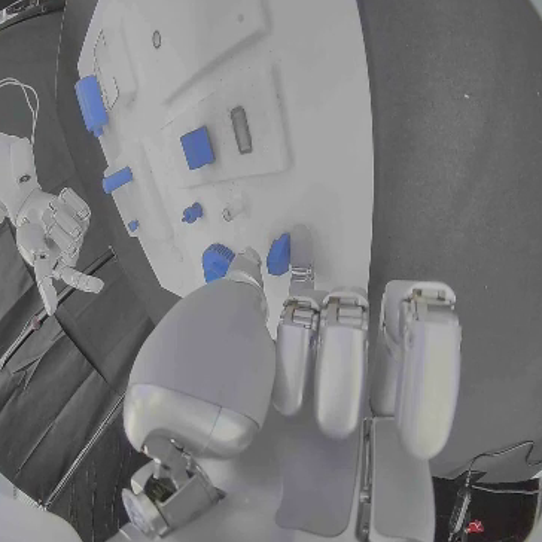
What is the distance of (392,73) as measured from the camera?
0.242 ft

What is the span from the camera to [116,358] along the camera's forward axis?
0.93 metres

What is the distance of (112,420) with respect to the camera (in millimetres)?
776

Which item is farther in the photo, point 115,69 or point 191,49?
point 115,69

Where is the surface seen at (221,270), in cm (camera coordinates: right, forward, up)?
(-5.0, 19.7, 0.1)

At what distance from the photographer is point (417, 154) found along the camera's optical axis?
0.286ft

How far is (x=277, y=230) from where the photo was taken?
0.512 feet

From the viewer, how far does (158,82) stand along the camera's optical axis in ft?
0.42

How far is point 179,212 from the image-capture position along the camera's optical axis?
21.3 centimetres

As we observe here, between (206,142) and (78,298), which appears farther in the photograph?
(78,298)

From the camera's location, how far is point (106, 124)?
19.8cm

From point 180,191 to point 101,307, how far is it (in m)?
1.07

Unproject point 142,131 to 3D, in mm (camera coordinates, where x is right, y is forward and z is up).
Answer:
(-141, 177, 125)

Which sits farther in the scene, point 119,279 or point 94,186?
point 119,279

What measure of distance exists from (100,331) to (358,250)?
4.090 ft

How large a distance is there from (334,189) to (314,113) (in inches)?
1.49

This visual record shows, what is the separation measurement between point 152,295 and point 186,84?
1.529 feet

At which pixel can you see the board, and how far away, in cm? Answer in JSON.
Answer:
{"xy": [326, 90], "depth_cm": 9.0}
